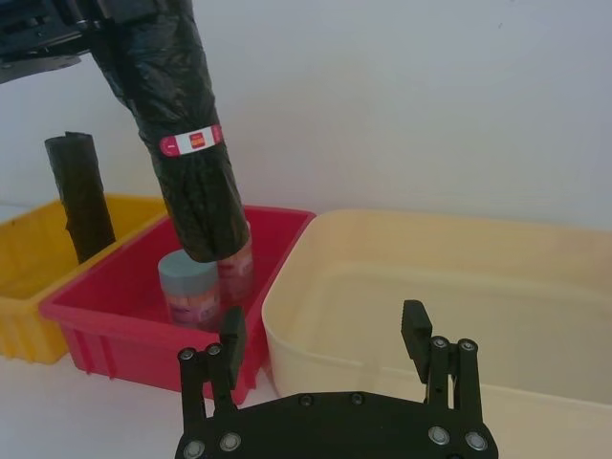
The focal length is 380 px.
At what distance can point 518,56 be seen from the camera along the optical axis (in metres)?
0.390

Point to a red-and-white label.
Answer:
(192, 141)

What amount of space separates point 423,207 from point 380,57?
0.618 ft

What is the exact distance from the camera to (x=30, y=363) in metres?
0.323

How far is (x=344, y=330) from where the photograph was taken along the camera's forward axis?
0.369 metres

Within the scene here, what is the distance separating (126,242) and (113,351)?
5.10 inches

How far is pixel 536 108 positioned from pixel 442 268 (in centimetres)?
20.3

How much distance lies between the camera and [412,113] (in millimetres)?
441

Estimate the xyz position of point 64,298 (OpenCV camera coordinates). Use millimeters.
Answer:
(-199, 57, 304)

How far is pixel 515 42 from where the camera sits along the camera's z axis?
38.6 centimetres

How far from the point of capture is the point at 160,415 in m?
0.285

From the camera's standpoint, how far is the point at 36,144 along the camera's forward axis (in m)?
0.579

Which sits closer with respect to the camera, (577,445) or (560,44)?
(577,445)

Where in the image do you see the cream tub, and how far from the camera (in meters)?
[430, 288], 0.422 meters

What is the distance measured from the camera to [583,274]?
397mm

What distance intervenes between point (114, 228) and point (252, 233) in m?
0.204

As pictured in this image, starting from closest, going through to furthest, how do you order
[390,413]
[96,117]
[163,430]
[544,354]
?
[390,413], [163,430], [544,354], [96,117]

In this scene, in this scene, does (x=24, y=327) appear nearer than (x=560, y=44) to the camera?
Yes

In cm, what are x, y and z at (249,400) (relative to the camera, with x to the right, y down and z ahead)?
(-4.6, 13.4, 29.3)
